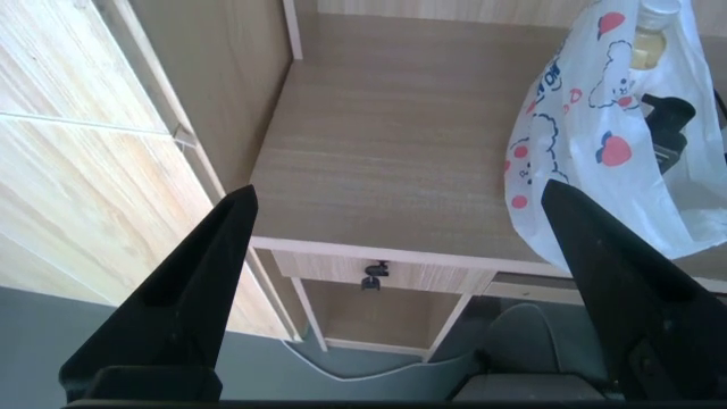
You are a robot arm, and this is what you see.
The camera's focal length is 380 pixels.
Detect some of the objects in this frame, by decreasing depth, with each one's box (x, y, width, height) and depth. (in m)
wooden cabinet: [252, 0, 335, 359]; 0.483 m
black plastic clip: [361, 261, 29, 30]; 0.462 m
bottle with white cap: [630, 0, 50, 70]; 0.444 m
white plastic bag: [505, 0, 222, 270]; 0.353 m

